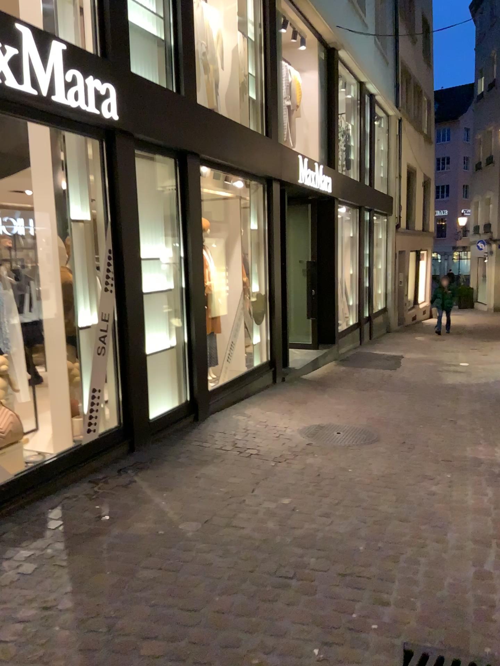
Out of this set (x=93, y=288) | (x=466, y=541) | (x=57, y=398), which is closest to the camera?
(x=466, y=541)

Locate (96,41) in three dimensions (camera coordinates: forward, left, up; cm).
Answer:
(413, 114, 212)

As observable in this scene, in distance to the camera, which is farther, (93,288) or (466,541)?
(93,288)

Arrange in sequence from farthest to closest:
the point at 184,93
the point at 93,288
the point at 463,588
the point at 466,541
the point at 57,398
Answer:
the point at 184,93 > the point at 57,398 > the point at 93,288 > the point at 466,541 > the point at 463,588

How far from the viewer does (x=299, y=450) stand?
4457mm

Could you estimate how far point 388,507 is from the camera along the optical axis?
10.9 ft

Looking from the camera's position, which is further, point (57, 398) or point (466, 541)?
point (57, 398)

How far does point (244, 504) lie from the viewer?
3.37 m

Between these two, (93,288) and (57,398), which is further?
(57,398)

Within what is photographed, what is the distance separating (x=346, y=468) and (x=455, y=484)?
0.75 meters

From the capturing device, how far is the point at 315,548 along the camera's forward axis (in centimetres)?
283

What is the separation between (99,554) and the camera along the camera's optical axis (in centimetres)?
278

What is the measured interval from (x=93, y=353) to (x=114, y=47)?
234 cm

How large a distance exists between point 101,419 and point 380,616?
2.52 metres

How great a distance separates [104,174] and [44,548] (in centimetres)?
266

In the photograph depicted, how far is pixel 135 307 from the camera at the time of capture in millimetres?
4387

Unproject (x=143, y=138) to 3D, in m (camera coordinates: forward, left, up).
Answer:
(4.23, 0.81, 1.44)

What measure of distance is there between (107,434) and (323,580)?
85.4 inches

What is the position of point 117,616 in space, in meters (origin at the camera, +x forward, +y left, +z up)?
(2.30, 0.55, -1.21)

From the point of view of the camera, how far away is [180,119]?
463cm

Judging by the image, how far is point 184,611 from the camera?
2.33 meters

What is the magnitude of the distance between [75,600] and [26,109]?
2663 mm

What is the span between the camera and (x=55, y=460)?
3.70 m
